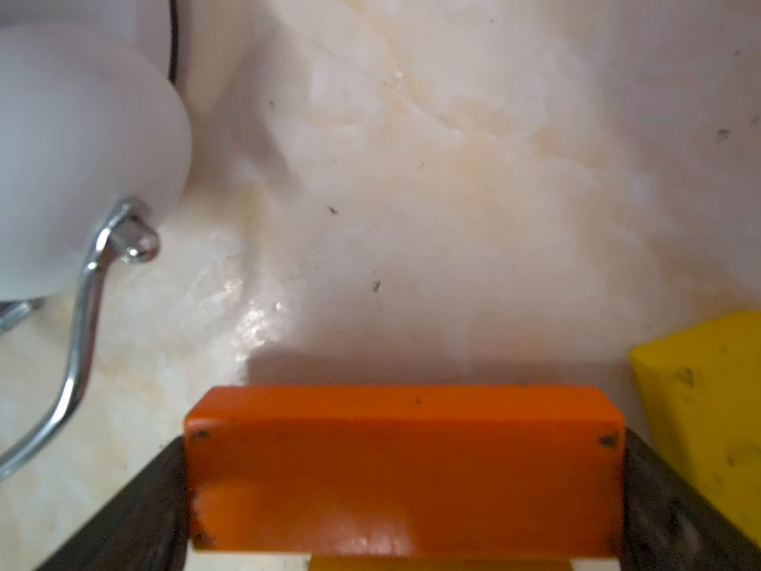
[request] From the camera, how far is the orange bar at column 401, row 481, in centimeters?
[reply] The orange bar at column 401, row 481 sits about 8.5 cm away.
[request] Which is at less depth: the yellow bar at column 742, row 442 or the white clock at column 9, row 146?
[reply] Going with the white clock.
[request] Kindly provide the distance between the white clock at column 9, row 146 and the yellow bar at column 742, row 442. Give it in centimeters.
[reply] 13.8 cm or so.
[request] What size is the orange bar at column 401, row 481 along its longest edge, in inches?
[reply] I'd put the orange bar at column 401, row 481 at 3.4 in.
